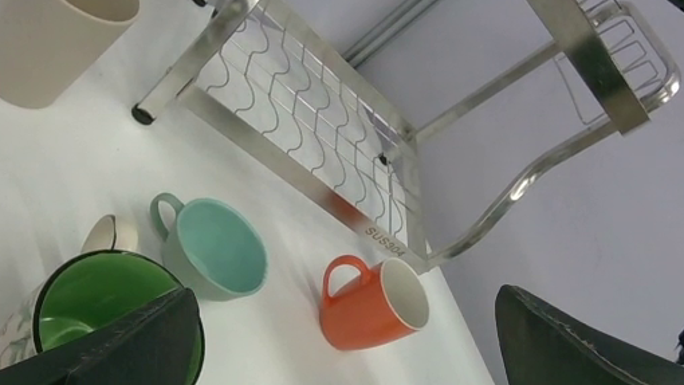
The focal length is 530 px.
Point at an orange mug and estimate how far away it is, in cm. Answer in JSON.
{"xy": [372, 302], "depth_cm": 52.8}
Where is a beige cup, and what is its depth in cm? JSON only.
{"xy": [55, 11], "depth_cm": 35.4}
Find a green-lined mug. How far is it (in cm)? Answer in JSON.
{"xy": [106, 293], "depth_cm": 34.5}
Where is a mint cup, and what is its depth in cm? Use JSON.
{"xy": [216, 246], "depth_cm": 49.1}
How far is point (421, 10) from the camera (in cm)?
92.0
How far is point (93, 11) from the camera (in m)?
0.43
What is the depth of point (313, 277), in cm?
61.6
